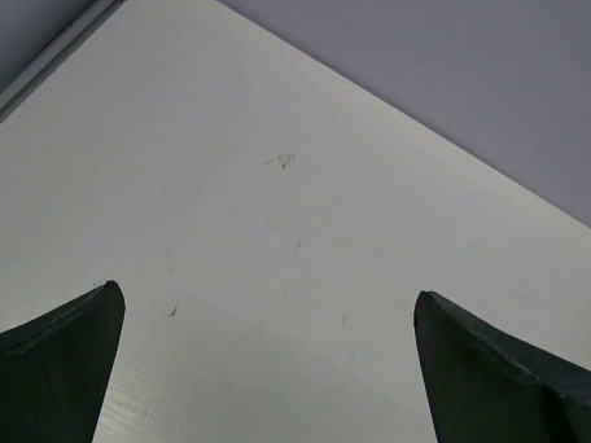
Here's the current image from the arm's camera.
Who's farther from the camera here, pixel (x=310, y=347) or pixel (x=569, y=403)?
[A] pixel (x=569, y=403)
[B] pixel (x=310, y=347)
B
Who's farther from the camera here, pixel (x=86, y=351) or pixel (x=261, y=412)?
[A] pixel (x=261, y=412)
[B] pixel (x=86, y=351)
A
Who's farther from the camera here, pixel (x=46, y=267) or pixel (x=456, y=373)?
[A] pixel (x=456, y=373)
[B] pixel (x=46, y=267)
B
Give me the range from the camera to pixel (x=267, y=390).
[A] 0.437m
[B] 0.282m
A
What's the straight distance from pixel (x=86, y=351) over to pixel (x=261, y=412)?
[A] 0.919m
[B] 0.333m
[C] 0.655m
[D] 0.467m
B
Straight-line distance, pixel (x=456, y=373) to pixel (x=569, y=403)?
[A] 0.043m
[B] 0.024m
A
